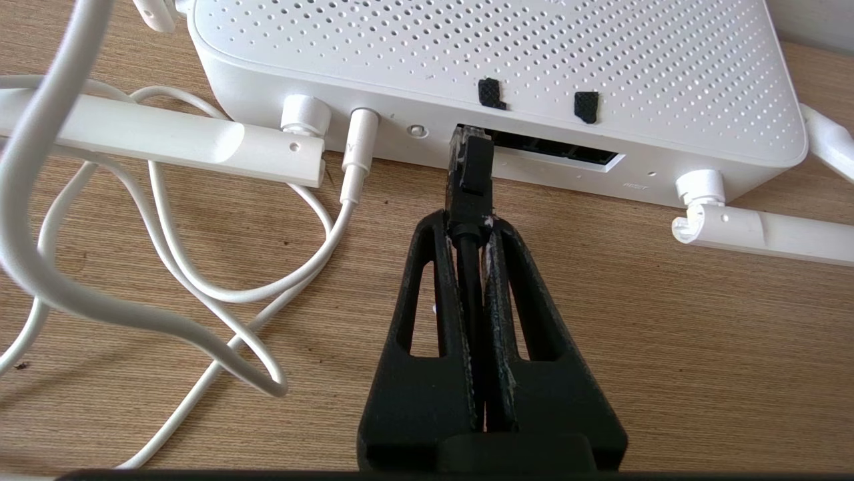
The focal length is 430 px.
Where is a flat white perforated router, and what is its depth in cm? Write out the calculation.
Position in the image: (534, 60)
Edge pixels: (219, 103), (798, 103)
Size in pixels = 798 - 219 = 579 px
Actual size ≈ 17.9 cm
Depth = focal length * actual size / size in pixels = 430 * 17.9 / 579 = 13.3 cm
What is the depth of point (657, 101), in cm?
12.6
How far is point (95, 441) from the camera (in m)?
0.104
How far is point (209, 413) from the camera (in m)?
0.110
